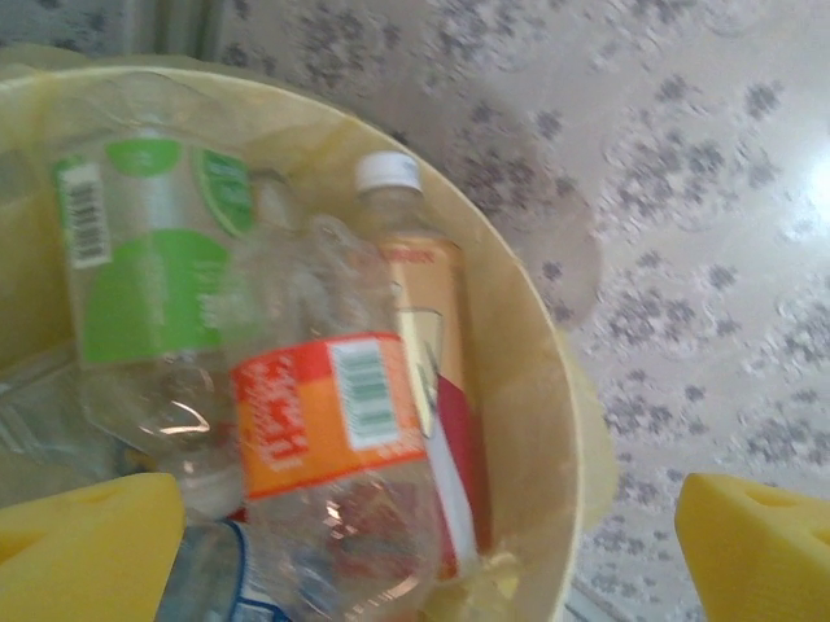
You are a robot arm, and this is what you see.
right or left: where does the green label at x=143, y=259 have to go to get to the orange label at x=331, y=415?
right
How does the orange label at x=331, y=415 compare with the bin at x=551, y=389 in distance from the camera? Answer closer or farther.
closer
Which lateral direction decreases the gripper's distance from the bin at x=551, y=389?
right
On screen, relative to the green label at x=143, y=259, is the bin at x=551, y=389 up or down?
down
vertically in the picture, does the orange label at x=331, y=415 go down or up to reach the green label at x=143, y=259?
up
